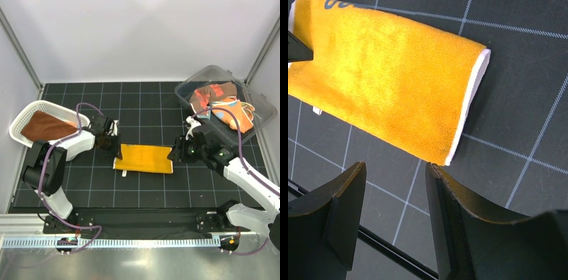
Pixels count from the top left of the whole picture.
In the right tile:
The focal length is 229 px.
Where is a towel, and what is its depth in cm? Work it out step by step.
Location: (381, 82)
Edges: (355, 126), (397, 15)
Size in pixels = sqrt((397 - 355)**2 + (126 - 15)**2) = 119 px
Actual size ~ 13.0 cm
Depth = focal length * actual size / size in pixels = 229 * 13.0 / 119 = 25.0 cm
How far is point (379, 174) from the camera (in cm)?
30.5
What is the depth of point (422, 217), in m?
0.28
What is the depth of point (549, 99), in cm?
20.2
